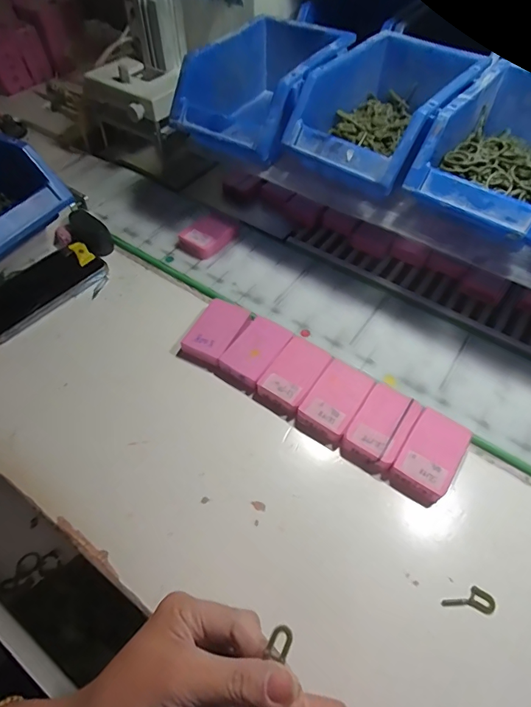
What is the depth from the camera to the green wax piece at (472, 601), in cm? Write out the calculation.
Edges: (442, 600), (495, 610)
True size across the view ~ 3.9 cm
Size in pixels = sqrt((495 - 442)**2 + (610 - 600)**2) = 54 px
Focal length ~ 420 px
Depth = focal length * true size / size in pixels = 420 * 3.9 / 54 = 30.3 cm
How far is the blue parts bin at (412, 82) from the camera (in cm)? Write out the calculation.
Edges: (423, 40), (320, 172)
True size across the view ~ 16.6 cm
Size in pixels = sqrt((423 - 320)**2 + (172 - 40)**2) = 167 px
Depth = focal length * true size / size in pixels = 420 * 16.6 / 167 = 41.7 cm
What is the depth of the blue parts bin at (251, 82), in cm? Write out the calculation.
Edges: (292, 20), (206, 148)
True size across the view ~ 16.4 cm
Size in pixels = sqrt((292 - 206)**2 + (148 - 20)**2) = 154 px
Depth = focal length * true size / size in pixels = 420 * 16.4 / 154 = 44.7 cm
